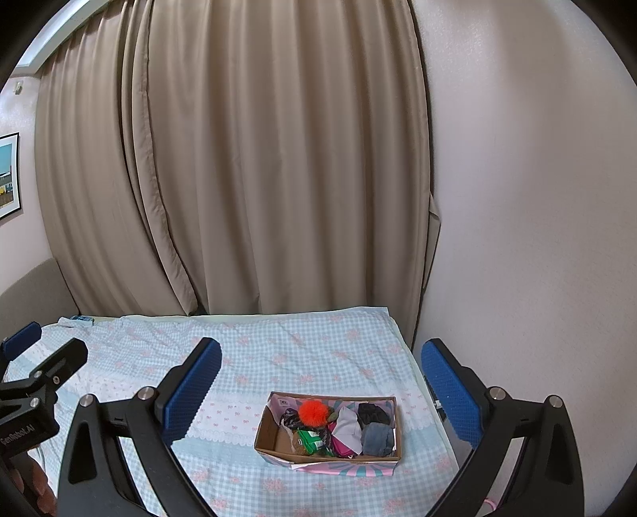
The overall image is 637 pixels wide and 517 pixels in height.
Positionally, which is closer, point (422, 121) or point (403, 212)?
point (422, 121)

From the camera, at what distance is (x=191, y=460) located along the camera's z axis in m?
0.429

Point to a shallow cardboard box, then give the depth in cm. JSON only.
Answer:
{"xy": [279, 447], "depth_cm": 48.6}

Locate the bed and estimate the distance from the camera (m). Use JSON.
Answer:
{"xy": [302, 349], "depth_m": 0.799}

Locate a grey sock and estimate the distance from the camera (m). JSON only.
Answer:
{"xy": [376, 436], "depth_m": 0.426}

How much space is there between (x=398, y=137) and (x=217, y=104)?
2.201 ft

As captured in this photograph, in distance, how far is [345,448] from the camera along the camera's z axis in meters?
0.444

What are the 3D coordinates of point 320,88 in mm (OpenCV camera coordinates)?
(9, -647, 682)

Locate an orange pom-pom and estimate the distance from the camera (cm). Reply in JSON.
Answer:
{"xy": [313, 411], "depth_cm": 50.4}

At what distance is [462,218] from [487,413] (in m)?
0.728

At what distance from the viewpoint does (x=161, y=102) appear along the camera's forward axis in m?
0.665

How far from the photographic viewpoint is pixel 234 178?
0.858 metres

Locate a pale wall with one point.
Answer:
(538, 239)

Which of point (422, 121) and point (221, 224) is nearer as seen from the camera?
point (422, 121)

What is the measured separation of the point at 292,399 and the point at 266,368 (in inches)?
8.73

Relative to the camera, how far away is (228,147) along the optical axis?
79.6 centimetres

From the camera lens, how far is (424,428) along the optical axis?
0.480m

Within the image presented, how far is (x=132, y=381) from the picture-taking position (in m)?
0.640

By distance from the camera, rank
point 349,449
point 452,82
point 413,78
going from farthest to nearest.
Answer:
1. point 413,78
2. point 452,82
3. point 349,449

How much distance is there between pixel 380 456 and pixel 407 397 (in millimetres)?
216

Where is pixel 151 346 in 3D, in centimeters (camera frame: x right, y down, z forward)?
(-69.7, 31.1, 81.7)

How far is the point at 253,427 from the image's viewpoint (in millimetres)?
546
